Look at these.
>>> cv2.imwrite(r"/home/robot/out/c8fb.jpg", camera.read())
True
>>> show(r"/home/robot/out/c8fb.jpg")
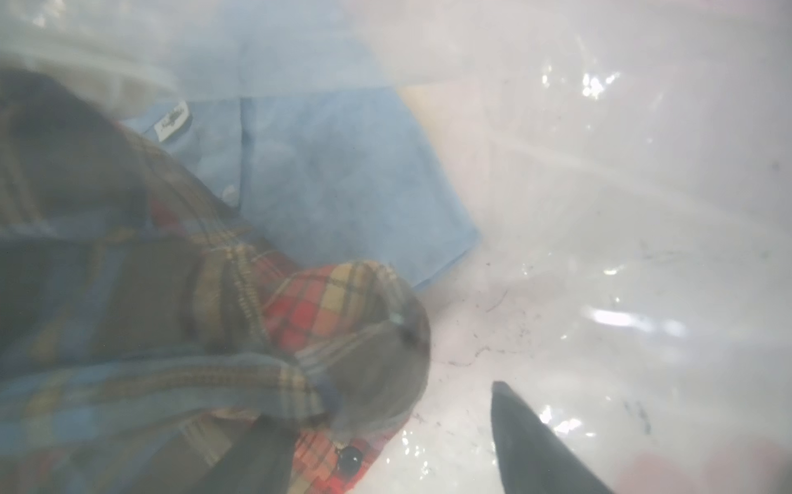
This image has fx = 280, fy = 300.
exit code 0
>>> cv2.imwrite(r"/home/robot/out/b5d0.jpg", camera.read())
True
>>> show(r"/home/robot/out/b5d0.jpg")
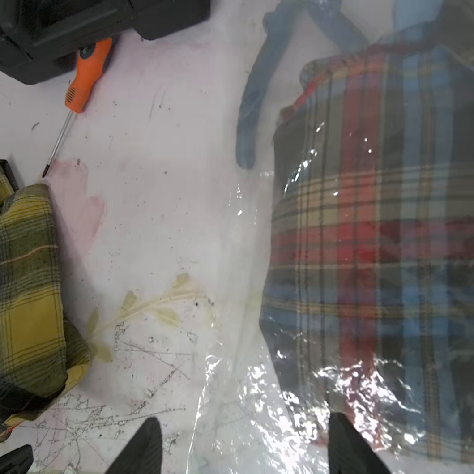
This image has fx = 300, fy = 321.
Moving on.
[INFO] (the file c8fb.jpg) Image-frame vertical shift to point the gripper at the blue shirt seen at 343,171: up
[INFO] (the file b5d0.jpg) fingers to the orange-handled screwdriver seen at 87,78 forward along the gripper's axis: 11 inches
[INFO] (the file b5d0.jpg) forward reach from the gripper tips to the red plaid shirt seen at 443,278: 2 inches
